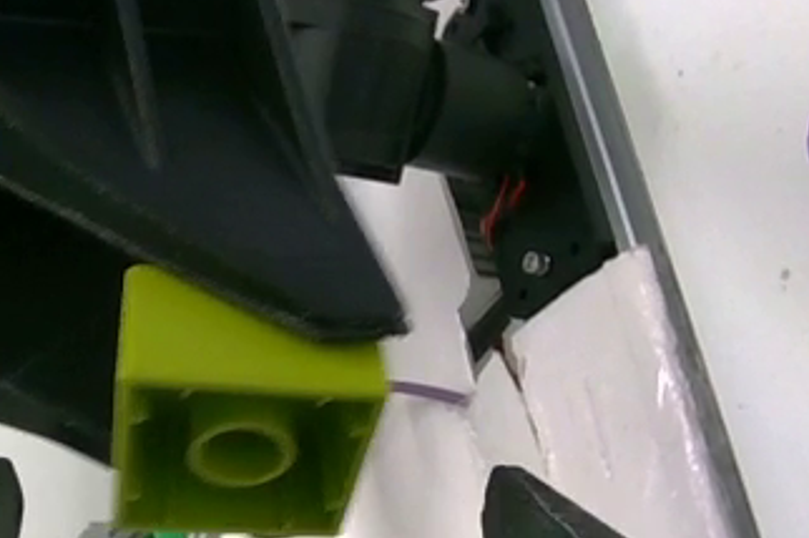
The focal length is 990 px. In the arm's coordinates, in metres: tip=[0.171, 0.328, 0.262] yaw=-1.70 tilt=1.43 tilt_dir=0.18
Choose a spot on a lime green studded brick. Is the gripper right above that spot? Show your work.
Lime green studded brick: pixel (244, 418)
Spot straight below the gripper: right of the image
Gap right in the image ≈ 0.030 m, ignoring height (the point only appears left of the landing spot because of the viewpoint)
Gap up in the image ≈ 0.000 m
Image right, in the arm's axes = (cos(yaw), sin(yaw)) = (cos(-1.70), sin(-1.70)) = (-0.129, -0.992)
Image up, in the arm's axes = (-sin(yaw), cos(yaw)) = (0.992, -0.129)
Move = gap right × image right + gap up × image up = 0.030 × (-0.129, -0.992) + 0.000 × (0.992, -0.129) = (-0.004, -0.030) m
Goal = tip + move = (0.171, 0.328) + (-0.004, -0.030) = (0.167, 0.298) m
Distance to move = √((-0.004)² + (-0.030)²) = 0.030 m
Lined up (within 0.02 m)? 0.030 ≥ 0.02, so no
